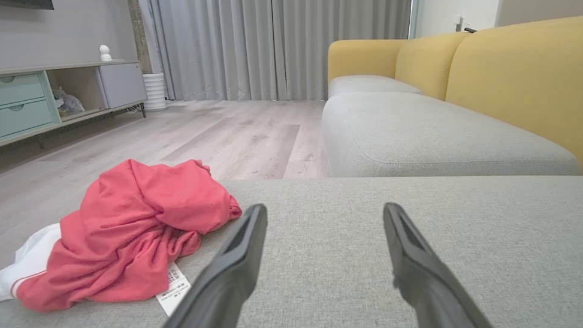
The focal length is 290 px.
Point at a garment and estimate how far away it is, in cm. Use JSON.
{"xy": [151, 205], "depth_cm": 27.1}
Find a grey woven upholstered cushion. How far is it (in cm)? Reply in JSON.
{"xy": [571, 252], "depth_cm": 26.8}
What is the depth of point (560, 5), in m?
1.20
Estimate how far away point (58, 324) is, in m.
0.21
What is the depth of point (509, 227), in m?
0.31
